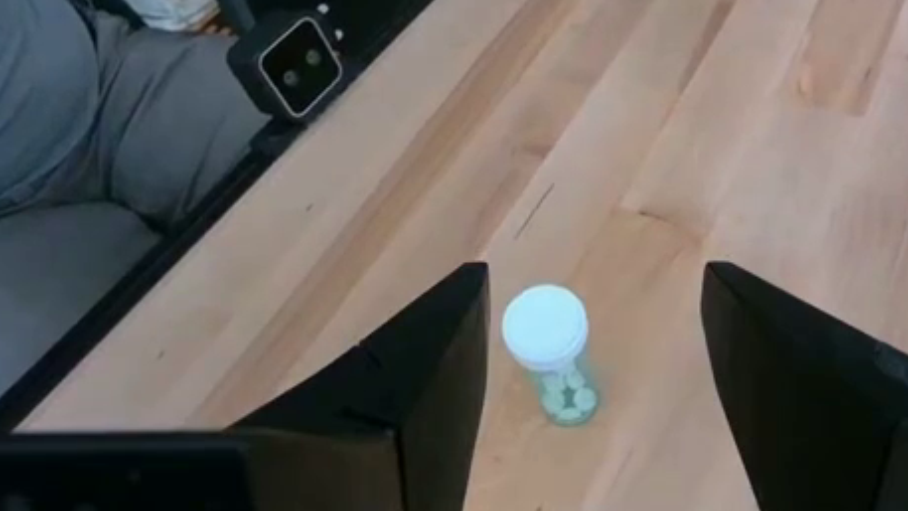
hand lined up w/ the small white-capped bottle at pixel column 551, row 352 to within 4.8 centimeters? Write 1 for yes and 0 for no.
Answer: 0
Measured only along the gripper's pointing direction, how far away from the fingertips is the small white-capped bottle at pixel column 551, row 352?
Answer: About 0.070 meters along the axis.
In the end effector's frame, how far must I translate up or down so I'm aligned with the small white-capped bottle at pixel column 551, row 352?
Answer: Shift 0.060 meters down.
